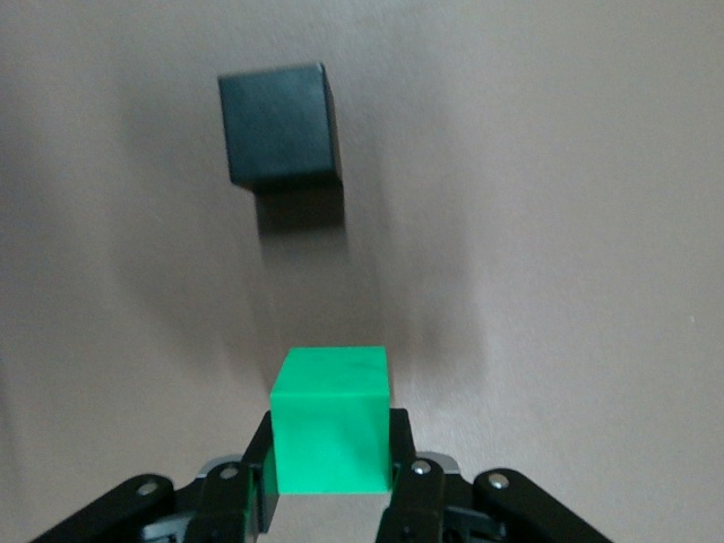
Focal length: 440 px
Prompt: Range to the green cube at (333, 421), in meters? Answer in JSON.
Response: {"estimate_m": 0.13}

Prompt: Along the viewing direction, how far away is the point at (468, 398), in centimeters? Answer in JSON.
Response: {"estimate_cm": 18}

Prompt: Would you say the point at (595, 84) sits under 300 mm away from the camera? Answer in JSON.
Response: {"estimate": true}

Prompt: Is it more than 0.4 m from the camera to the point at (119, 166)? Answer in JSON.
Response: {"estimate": false}

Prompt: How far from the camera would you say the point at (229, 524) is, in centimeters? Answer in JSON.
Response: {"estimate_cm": 9}

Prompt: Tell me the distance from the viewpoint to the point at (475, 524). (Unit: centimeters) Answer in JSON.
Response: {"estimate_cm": 10}

